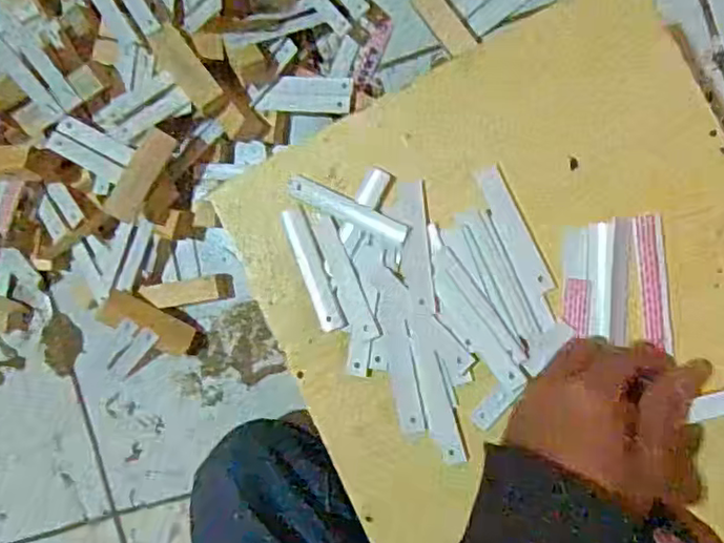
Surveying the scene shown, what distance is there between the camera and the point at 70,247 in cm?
57.7

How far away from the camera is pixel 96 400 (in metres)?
0.607

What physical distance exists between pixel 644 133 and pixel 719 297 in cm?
10.5

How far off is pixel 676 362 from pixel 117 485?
47.9cm

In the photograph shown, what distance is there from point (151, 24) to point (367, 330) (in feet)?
1.029

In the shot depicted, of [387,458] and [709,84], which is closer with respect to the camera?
[387,458]

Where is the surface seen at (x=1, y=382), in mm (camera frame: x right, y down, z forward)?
(-337, 104, 634)

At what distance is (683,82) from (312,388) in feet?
0.960

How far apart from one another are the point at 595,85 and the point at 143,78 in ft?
1.159

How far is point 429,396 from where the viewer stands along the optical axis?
418 mm

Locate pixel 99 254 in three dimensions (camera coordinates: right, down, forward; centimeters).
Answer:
(-22.4, -1.5, 57.4)

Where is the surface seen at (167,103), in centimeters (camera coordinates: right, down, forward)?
(-15.8, -13.8, 54.1)

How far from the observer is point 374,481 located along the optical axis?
42.9 centimetres

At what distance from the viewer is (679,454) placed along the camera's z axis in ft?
1.255

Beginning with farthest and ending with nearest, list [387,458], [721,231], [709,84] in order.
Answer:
1. [709,84]
2. [387,458]
3. [721,231]

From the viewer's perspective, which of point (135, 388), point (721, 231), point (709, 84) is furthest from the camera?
point (135, 388)

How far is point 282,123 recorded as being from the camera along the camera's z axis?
21.83 inches

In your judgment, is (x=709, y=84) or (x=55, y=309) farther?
(x=55, y=309)

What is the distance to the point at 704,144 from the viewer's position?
380mm

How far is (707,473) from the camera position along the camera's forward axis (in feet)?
1.275

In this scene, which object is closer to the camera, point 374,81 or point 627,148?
point 627,148

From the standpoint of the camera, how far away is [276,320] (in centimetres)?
44.0

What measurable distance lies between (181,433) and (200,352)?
8.0cm
